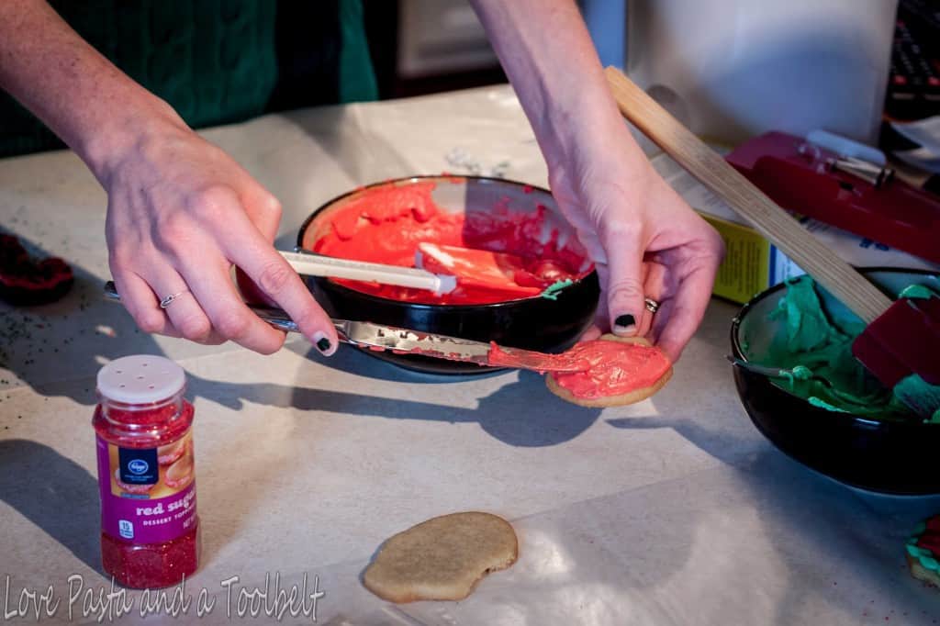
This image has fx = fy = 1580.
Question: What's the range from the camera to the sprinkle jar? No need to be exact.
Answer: 62 cm

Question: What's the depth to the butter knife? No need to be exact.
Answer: 70 cm

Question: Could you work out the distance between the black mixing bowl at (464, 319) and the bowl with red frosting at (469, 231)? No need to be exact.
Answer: 14 cm

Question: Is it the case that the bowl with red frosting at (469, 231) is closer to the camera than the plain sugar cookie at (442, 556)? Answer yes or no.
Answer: no

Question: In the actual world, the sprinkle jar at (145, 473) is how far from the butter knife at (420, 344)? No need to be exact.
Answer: 14 cm

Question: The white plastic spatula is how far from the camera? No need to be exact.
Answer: 74 cm

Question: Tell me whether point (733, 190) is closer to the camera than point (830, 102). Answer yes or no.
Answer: yes

